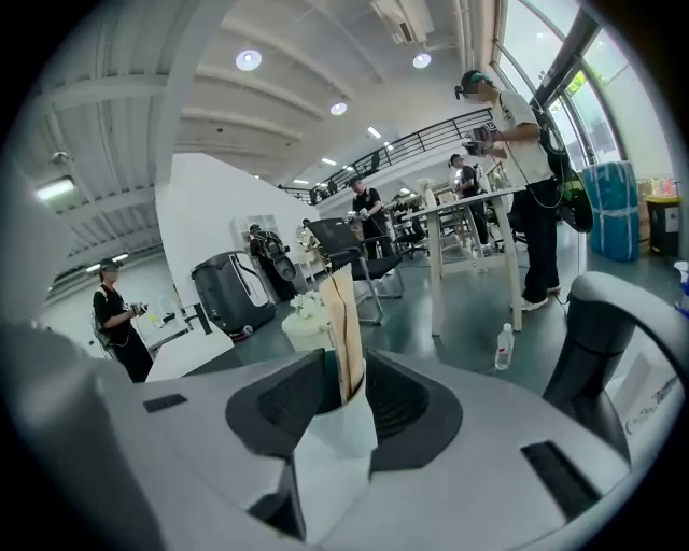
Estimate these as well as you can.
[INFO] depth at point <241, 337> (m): 1.60
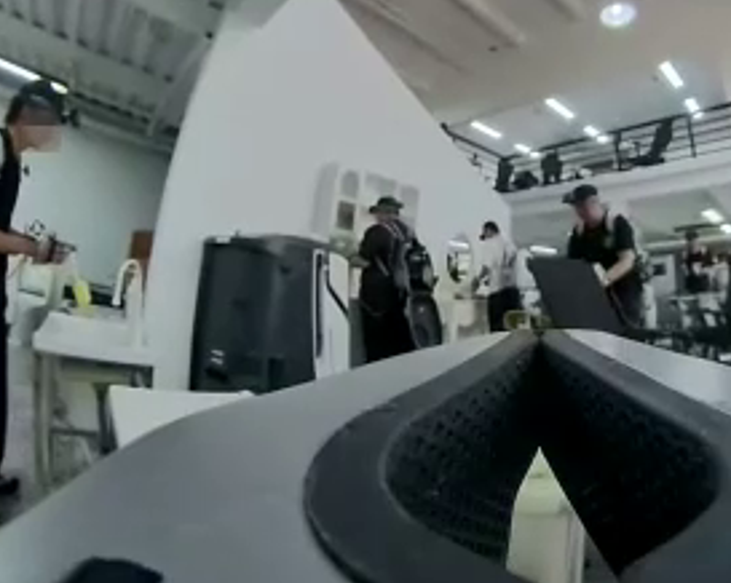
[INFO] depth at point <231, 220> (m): 2.66
